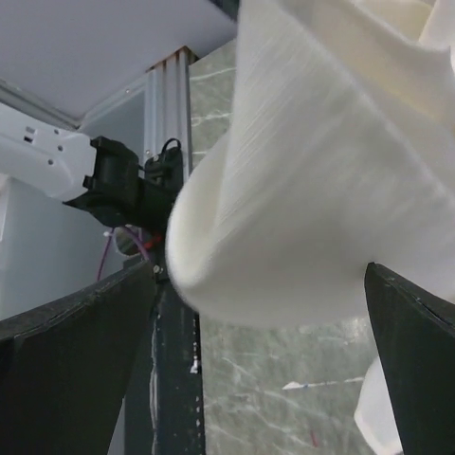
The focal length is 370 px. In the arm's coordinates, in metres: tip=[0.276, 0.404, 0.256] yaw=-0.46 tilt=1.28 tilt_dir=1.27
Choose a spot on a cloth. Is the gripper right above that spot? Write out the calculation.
Cloth: at (356, 158)
Spot straight below the gripper: (257, 271)
Error right in the picture ≈ 0.051 m
Error up in the picture ≈ 0.024 m
Picture right, in the arm's axes = (cos(yaw), sin(yaw)) = (cos(-0.46), sin(-0.46)) = (0.896, -0.444)
Picture up, in the arm's axes = (-sin(yaw), cos(yaw)) = (0.444, 0.896)
Move = error right × picture right + error up × picture up = 0.051 × (0.896, -0.444) + 0.024 × (0.444, 0.896) = (0.056, -0.001) m
New position = tip + move = (0.276, 0.404) + (0.056, -0.001) = (0.332, 0.403) m
Length of the move = √(0.056² + (-0.001)²) = 0.056 m
Lined up (within 0.02 m)? 0.056 ≥ 0.02, so no
